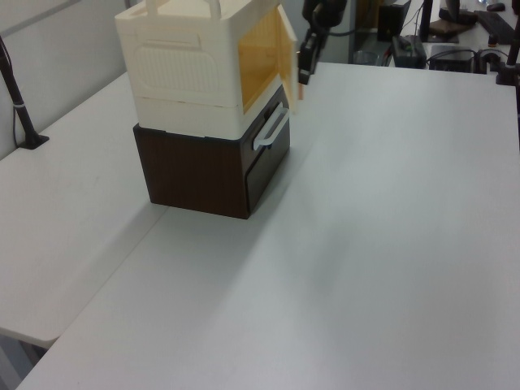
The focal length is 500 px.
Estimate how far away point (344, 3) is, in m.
0.87
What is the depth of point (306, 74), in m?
0.96
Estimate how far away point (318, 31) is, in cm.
89.1
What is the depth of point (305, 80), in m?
0.97
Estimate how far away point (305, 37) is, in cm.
92.5
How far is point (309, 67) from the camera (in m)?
0.93
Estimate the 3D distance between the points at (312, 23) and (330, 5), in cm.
4.7
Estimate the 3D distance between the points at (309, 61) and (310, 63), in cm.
0.6
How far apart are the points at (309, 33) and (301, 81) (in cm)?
10.5
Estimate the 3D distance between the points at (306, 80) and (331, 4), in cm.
16.2
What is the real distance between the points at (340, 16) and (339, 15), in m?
0.005
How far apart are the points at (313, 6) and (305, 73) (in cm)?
13.3
